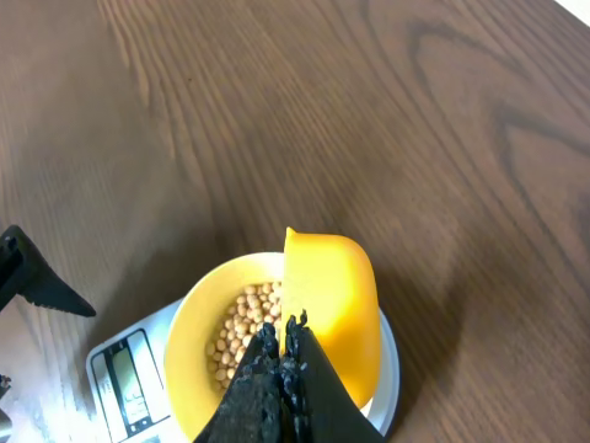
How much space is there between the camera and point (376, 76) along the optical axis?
357mm

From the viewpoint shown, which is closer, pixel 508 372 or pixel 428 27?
pixel 508 372

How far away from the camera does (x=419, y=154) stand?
327 mm

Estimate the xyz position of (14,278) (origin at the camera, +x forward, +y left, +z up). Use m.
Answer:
(0.208, 0.154, -0.031)

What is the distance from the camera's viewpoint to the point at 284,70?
37.7 centimetres

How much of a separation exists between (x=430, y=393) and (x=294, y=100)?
0.260 m

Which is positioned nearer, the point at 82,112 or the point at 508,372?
the point at 508,372

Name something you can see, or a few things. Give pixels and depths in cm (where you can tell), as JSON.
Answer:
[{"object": "bowl", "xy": [186, 361], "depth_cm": 24.0}, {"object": "scoop", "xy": [332, 295]}]

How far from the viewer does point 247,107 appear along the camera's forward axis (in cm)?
37.1

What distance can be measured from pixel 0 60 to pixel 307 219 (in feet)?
1.431

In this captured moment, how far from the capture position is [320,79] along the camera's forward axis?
1.203 ft

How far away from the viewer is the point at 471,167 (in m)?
0.316

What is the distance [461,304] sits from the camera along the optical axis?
287 mm

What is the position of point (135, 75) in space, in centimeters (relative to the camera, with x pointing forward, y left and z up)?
(40.9, 16.8, 15.4)

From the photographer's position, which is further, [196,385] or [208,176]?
[208,176]

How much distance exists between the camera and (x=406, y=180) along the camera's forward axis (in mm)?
322

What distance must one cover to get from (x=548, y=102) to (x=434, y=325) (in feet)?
0.648

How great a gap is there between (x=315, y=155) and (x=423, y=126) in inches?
3.60
